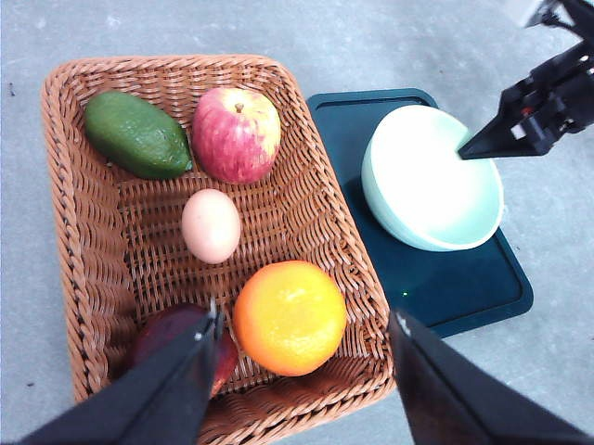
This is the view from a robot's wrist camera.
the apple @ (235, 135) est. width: 6.9 centimetres.
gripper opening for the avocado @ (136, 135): 5.5 centimetres.
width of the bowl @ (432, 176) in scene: 14.0 centimetres.
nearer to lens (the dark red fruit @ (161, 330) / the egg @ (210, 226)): The dark red fruit.
